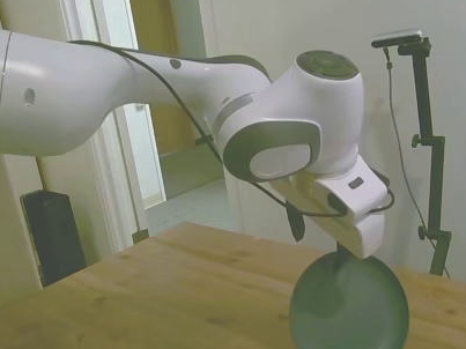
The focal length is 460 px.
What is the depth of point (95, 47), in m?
0.455
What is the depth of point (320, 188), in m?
0.561
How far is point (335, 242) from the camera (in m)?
0.645
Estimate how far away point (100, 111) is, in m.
0.425
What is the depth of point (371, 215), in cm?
56.5
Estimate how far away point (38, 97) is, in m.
0.374
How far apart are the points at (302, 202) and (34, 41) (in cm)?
40.2
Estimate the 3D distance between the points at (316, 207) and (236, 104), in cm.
20.7
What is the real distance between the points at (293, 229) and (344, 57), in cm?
32.2
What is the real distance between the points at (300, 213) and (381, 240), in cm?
15.0
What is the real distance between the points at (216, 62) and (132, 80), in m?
0.113
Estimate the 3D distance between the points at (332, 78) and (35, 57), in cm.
28.0
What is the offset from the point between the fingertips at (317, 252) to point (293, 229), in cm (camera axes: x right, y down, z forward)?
-3.8, -3.6, 0.6
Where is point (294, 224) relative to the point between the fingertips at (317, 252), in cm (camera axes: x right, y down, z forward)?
-3.7, -4.5, -0.5
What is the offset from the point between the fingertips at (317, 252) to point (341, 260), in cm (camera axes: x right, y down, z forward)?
2.6, 0.0, -6.7
